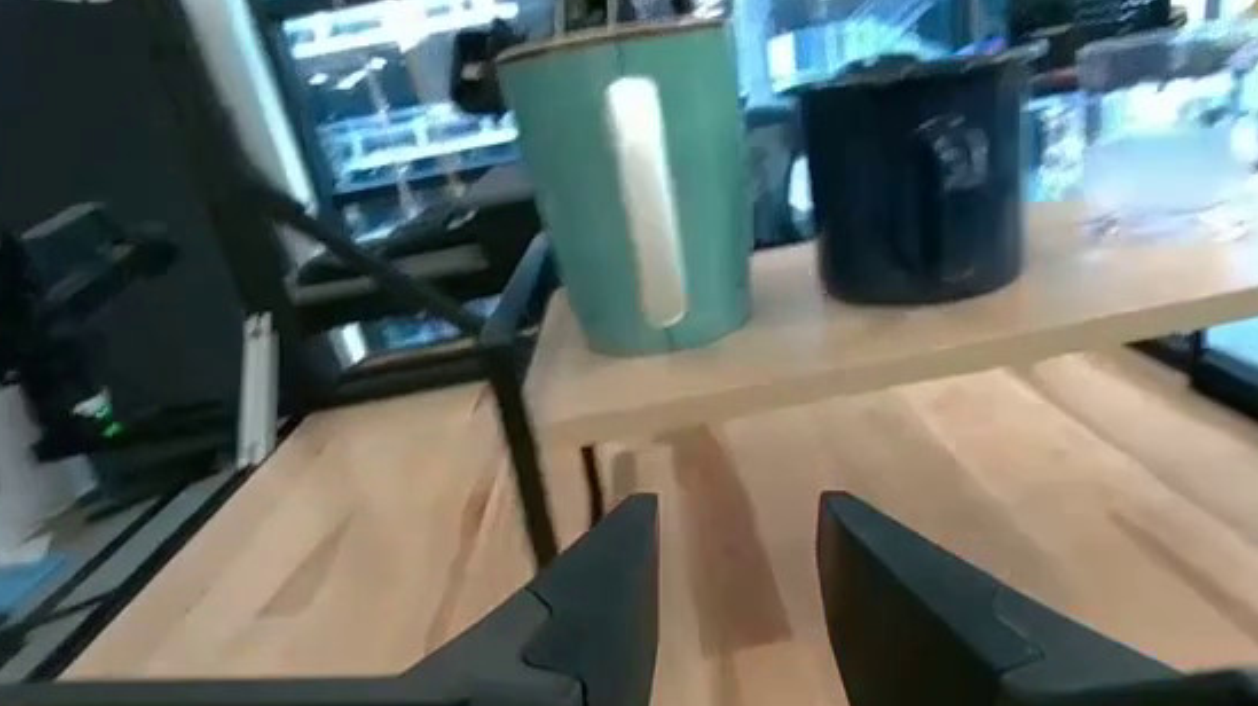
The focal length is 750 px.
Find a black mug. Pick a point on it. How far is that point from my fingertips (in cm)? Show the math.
Where the fingertips would meet: at (748, 524), depth ~ 10.9 cm
Black mug: at (915, 129), depth ~ 26.5 cm
Forward = object depth - fingertip depth = 26.5 - 10.9 = 15.6 cm
Right of the fingertips ~ 7.5 cm
Down from the fingertips ~ -11.4 cm
Total distance = sqrt(forward**2 + right**2 + down**2) = sqrt(15.6**2 + 7.5**2 + (-11.4)**2) = 20.7 cm
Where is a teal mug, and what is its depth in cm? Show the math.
Position in the image: (619, 92)
Edges: (611, 29), (657, 351)
Apparent size = sqrt((657 - 611)**2 + (351 - 29)**2) = 325 px
Real size ~ 11.7 cm
Depth = focal length * real size / apparent size = 750 * 11.7 / 325 = 27.0 cm
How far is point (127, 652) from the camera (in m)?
0.422
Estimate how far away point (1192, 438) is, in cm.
44.6
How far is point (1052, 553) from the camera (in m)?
0.369
